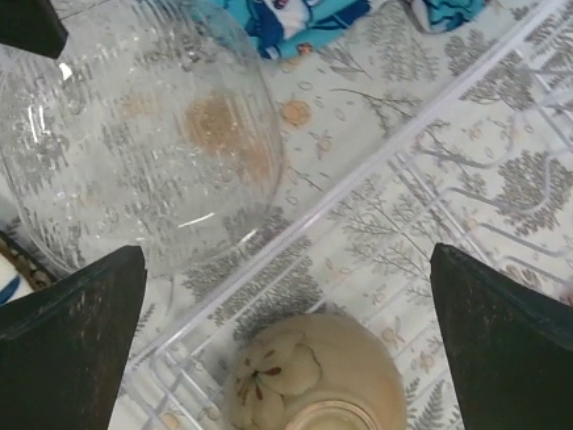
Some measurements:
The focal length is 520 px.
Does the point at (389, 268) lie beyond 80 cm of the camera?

No

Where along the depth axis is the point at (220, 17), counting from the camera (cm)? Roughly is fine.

Roughly 31 cm

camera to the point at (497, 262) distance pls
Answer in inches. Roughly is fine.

Roughly 14 in

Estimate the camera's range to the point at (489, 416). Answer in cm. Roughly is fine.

Roughly 11 cm

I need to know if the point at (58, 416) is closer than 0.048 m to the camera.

No

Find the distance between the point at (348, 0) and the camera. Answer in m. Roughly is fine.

Roughly 0.32 m

